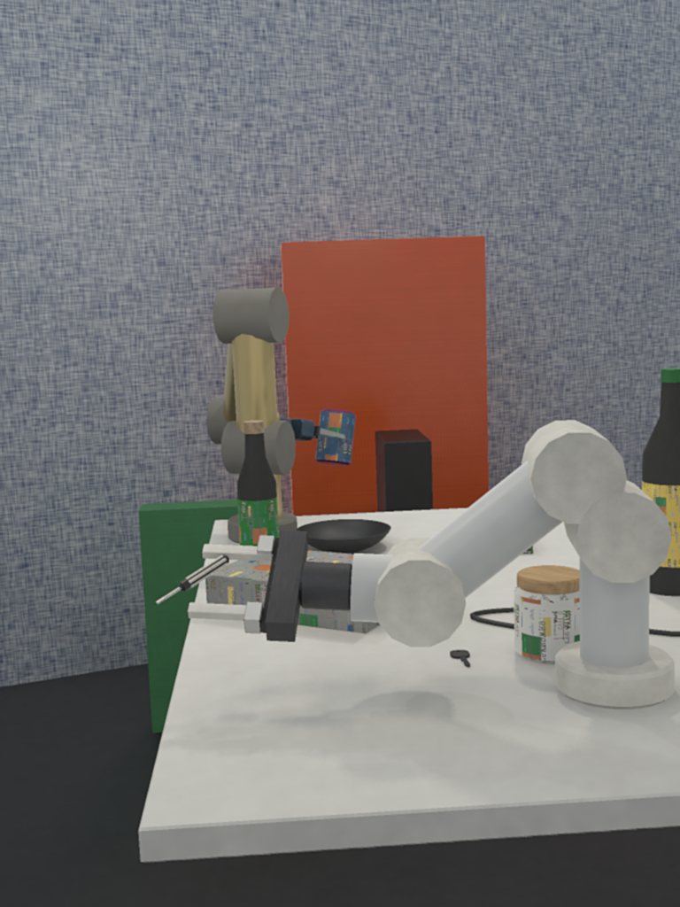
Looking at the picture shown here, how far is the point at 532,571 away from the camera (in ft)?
3.934

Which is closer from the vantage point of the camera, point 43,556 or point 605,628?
point 605,628

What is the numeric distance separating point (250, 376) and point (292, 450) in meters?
0.157

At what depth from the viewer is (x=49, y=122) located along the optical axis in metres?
3.546

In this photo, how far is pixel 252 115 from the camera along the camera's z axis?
3.800 metres

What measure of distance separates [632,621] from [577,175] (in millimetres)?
3600

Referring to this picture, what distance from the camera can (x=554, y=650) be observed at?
1161 mm

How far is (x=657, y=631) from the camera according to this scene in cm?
125.1

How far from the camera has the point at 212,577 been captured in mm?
1394

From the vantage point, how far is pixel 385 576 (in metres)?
1.046

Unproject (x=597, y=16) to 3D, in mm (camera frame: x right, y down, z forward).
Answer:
(1042, -1770, 4274)

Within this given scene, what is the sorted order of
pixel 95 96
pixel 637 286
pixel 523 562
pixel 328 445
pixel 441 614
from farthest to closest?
pixel 637 286
pixel 95 96
pixel 328 445
pixel 523 562
pixel 441 614

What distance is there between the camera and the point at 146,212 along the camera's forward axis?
12.147 feet

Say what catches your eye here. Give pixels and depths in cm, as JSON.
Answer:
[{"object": "key", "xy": [461, 656], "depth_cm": 119.6}, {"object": "screwdriver", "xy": [199, 576], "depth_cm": 110.9}]

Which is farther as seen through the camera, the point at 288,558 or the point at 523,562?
the point at 523,562

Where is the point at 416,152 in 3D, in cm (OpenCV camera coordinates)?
(29.4, -115.5, 405.4)

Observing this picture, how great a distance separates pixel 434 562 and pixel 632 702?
0.237 meters

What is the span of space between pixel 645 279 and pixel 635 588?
372.6 centimetres
